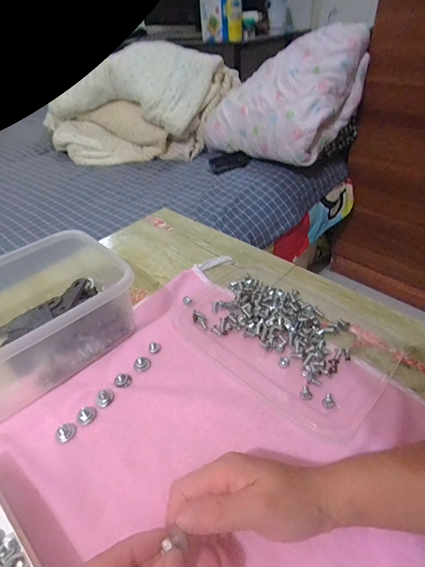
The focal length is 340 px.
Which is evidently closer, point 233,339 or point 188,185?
point 233,339

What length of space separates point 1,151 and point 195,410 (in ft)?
4.529

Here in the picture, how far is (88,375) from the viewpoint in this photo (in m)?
0.367

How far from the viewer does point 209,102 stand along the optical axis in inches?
41.94

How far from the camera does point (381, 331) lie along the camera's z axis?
0.393 meters

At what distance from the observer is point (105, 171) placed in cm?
110.7

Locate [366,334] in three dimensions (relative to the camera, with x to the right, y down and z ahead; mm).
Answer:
(177, 59, 391)

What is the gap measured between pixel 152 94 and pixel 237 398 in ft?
3.172

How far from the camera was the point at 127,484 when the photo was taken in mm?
285

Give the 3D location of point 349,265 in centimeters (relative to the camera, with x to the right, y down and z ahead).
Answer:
(75.5, -9.7, 187.0)

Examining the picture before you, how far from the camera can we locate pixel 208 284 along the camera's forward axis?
47.5cm

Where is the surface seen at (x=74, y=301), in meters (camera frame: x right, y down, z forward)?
(-0.178, 0.024, 0.440)

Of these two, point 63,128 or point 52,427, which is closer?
point 52,427

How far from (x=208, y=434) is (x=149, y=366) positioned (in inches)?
3.98

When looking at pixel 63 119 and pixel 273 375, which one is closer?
pixel 273 375

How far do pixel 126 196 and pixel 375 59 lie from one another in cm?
64.9

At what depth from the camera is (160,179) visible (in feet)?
3.395

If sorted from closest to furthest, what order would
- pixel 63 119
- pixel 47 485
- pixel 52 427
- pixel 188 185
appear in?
pixel 47 485
pixel 52 427
pixel 188 185
pixel 63 119

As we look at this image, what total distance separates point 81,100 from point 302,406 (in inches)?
46.48

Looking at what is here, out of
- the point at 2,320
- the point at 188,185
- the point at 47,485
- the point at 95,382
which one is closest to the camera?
the point at 47,485

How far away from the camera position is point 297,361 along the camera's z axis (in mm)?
361

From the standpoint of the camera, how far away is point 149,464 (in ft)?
0.973

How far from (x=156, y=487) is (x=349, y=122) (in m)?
0.865
